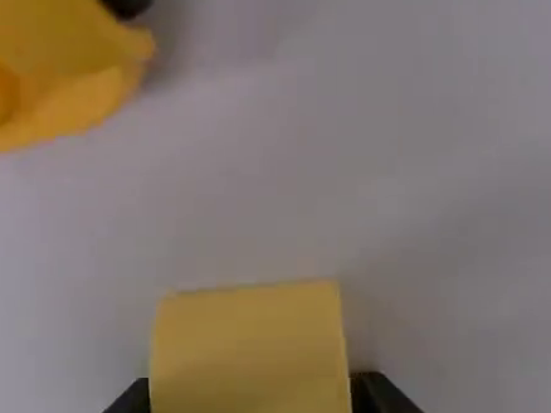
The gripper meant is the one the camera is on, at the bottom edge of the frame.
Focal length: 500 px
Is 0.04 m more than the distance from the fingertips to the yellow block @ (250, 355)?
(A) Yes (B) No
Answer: (A)
